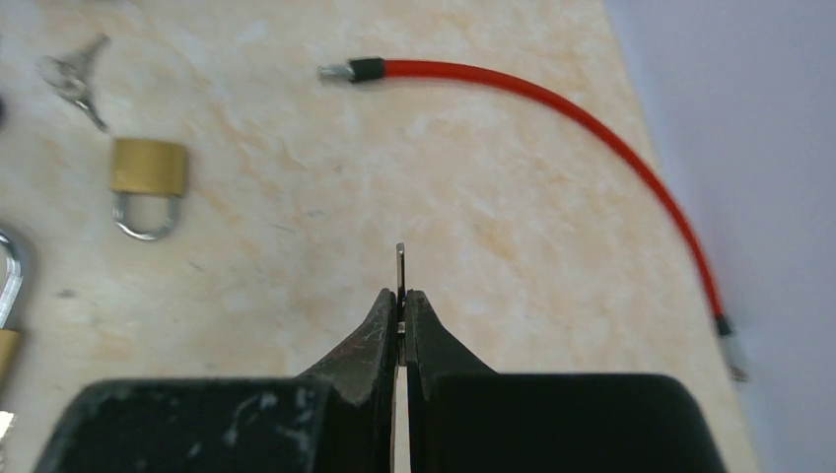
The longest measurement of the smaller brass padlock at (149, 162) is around 5.8 centimetres.
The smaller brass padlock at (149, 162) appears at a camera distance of 24.5 centimetres.
